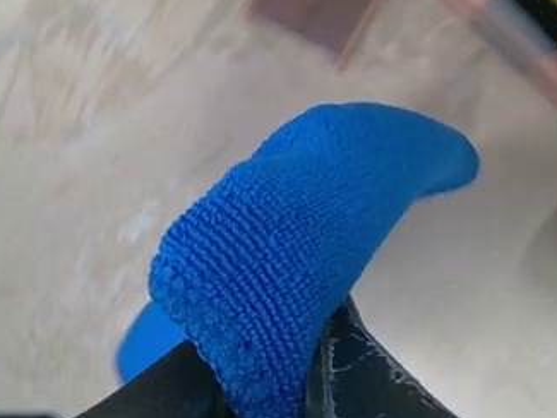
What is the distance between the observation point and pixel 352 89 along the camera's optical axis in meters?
0.409

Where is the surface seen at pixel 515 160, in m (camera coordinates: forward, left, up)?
(0.388, -0.127, 0.027)

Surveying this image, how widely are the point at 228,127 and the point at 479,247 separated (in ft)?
0.510

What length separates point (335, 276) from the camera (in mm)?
108

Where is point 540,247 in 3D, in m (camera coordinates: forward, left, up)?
(0.383, -0.138, -0.020)

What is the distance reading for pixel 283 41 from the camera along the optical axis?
0.422 meters

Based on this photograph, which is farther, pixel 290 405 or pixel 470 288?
pixel 470 288

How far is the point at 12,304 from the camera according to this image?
45.9 cm

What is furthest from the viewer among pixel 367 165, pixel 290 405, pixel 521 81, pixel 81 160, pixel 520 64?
pixel 81 160

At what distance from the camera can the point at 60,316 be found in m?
0.451

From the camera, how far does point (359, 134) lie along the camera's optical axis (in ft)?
0.425

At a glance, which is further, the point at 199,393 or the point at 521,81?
the point at 521,81

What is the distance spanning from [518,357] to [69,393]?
25.5 cm

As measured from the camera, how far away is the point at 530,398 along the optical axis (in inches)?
15.08

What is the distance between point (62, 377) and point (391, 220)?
360 mm

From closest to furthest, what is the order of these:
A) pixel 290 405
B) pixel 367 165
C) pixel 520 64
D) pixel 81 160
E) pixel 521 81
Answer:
pixel 290 405 < pixel 367 165 < pixel 520 64 < pixel 521 81 < pixel 81 160

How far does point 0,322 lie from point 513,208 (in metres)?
0.306

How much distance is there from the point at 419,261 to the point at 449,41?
0.395 ft

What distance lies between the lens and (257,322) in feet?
0.309

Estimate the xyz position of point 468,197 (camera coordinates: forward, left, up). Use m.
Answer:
(0.392, -0.102, 0.007)

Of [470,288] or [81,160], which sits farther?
[81,160]

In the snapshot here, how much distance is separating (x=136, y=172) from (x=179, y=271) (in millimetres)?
349

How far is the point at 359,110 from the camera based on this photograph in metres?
0.137
